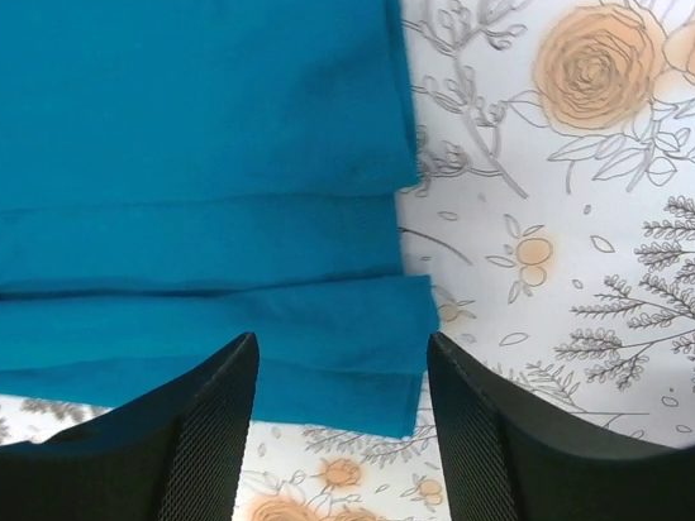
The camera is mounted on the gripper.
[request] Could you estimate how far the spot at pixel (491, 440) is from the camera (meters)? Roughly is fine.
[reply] 0.08 m
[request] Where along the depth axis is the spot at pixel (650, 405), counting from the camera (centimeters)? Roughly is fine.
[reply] 20 cm
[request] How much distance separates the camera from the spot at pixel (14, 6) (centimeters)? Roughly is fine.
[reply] 19 cm
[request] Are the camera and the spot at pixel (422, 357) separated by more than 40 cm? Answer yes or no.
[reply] no
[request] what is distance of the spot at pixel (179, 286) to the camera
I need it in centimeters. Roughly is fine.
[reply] 22 cm
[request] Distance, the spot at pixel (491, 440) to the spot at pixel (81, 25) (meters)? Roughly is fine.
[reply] 0.21 m
